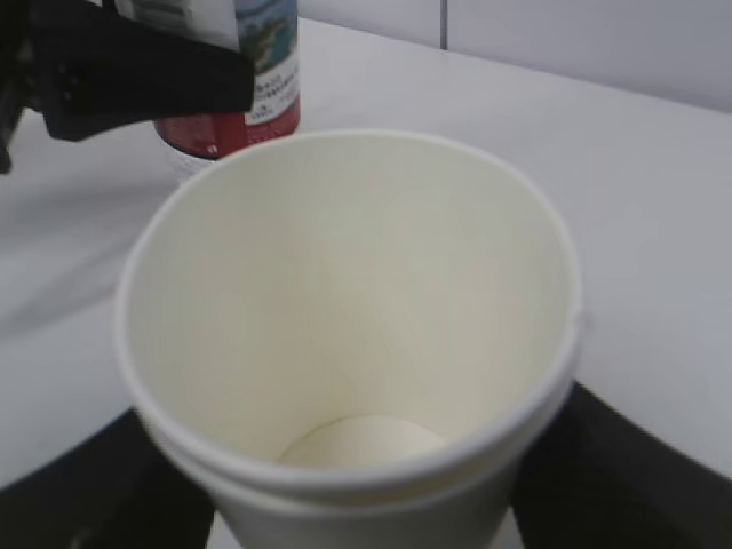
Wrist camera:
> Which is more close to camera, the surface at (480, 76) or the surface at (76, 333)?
the surface at (76, 333)
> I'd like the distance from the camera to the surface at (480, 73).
18 inches
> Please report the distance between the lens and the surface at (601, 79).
16 inches
